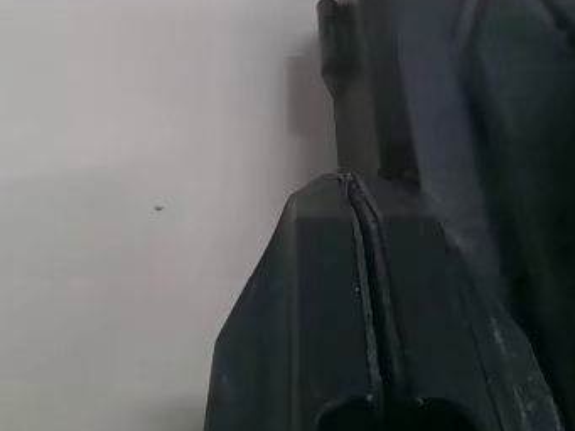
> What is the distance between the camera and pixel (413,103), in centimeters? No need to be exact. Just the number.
13
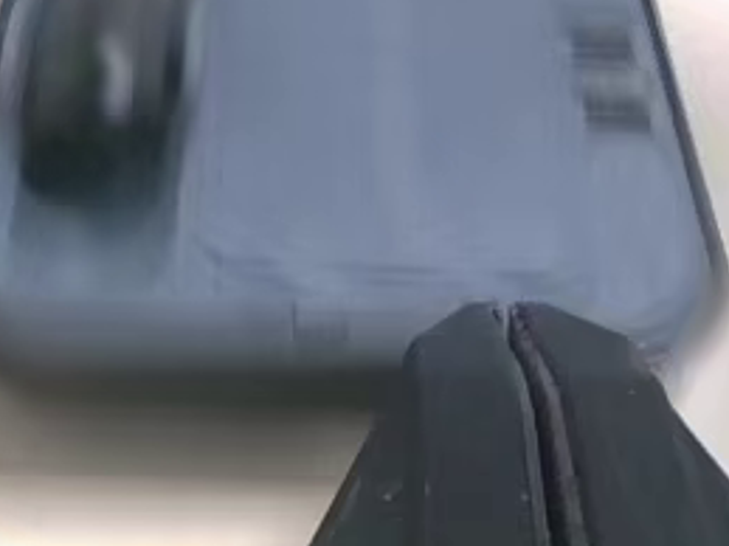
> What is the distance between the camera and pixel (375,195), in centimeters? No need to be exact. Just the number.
12
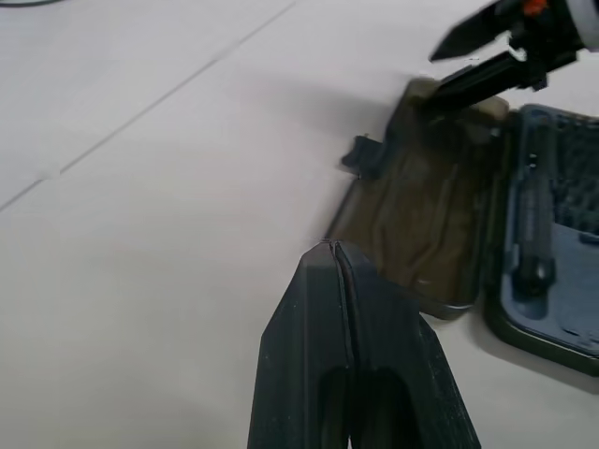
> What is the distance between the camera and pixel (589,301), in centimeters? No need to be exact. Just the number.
18
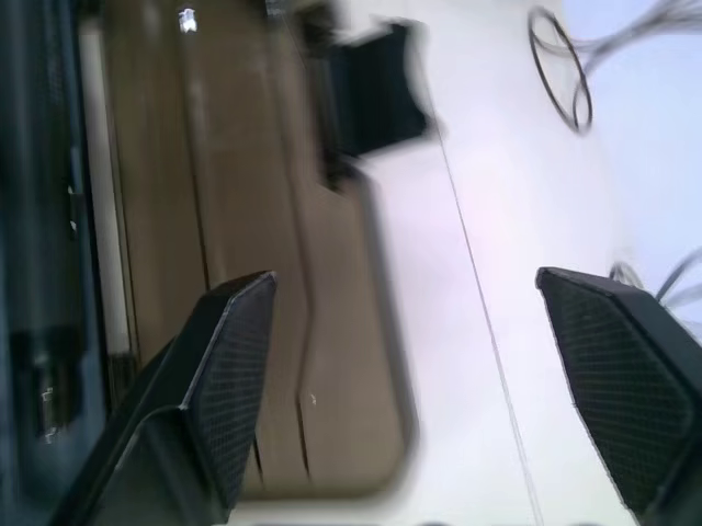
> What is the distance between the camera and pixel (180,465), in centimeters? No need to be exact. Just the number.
6
